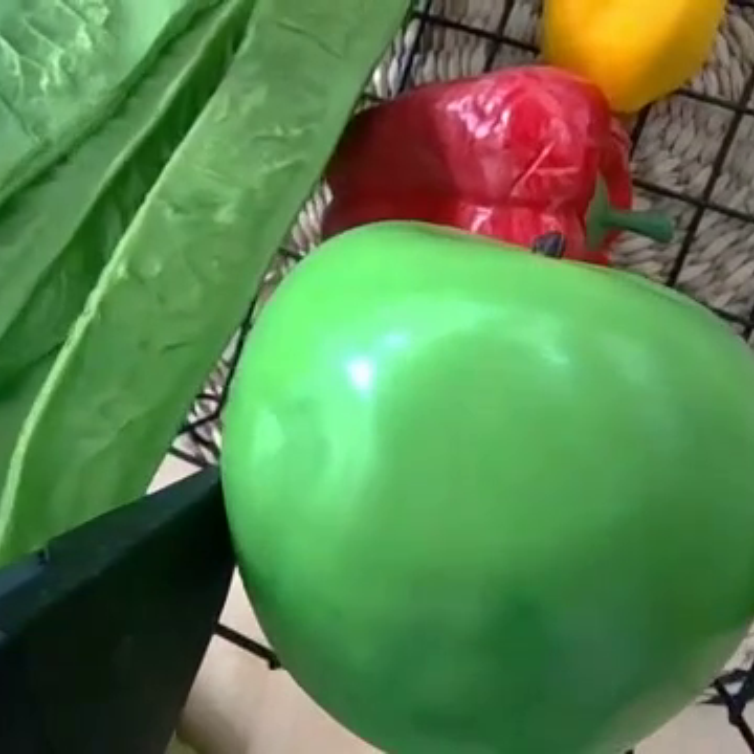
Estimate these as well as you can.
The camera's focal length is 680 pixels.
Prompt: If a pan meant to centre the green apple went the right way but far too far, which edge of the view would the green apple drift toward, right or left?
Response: left

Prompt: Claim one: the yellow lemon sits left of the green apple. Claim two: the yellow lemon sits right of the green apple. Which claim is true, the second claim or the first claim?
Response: the second claim

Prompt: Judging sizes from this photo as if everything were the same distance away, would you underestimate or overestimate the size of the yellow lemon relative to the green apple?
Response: underestimate

